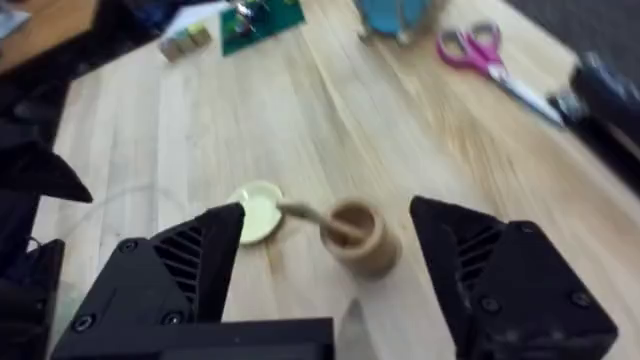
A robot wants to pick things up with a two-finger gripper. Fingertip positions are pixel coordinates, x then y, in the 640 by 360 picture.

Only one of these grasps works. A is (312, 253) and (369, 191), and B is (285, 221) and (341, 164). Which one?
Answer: A

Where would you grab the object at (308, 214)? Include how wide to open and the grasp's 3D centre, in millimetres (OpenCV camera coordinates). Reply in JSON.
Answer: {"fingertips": [[312, 254], [368, 191]], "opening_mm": 78, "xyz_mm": [15, 43, 333]}

